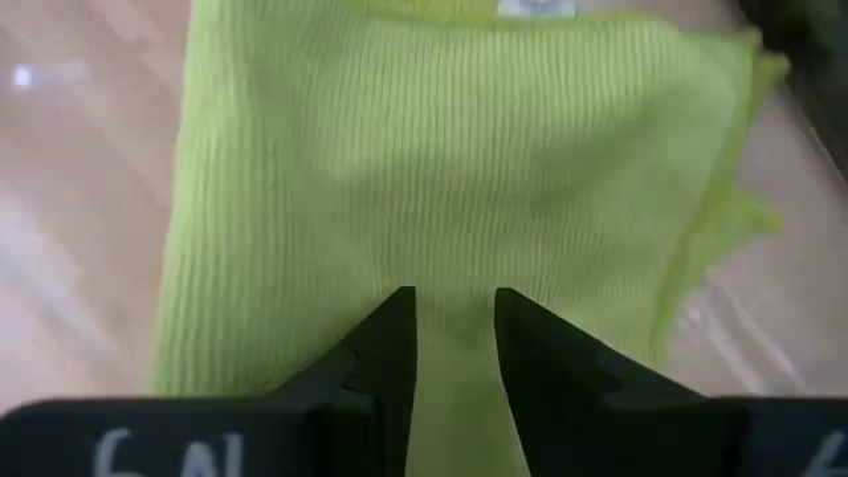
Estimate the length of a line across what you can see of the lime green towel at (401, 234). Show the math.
Physical size ≈ 15.6 cm
Edge pixels: (174, 211), (709, 265)
Size in pixels = √((709 - 174)² + (265 - 211)²) = 538 px
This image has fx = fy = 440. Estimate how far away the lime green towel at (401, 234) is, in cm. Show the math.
Depth = focal length · physical size / size in pixels = 440 · 15.6 / 538 = 12.8 cm
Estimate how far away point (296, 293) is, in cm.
10.3
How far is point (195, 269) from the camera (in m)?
0.092
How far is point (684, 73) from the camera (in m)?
0.119
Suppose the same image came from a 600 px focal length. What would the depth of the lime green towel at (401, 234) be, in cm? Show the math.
Depth = focal length · physical size / size in pixels = 600 · 15.6 / 538 = 17.4 cm
